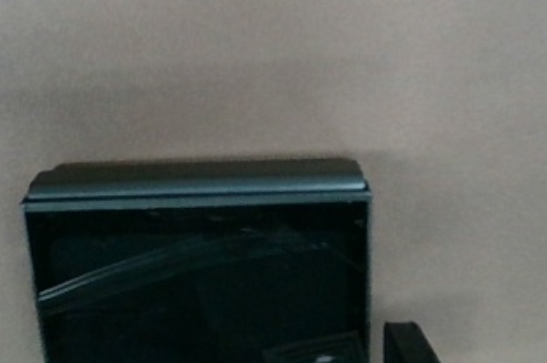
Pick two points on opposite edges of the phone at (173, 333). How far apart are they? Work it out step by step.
True span ≈ 7.0 cm
Edge pixels: (41, 333), (367, 333)
Span in pixels = 367 − 41 = 326 px
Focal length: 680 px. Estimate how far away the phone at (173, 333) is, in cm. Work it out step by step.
Depth = focal length × true span / span in pixels = 680 × 7.0 / 326 = 14.6 cm
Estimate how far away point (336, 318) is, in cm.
14.3
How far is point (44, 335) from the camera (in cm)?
14.5
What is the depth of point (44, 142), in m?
0.15
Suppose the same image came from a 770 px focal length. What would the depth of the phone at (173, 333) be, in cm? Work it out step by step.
Depth = focal length × true span / span in pixels = 770 × 7.0 / 326 = 16.5 cm
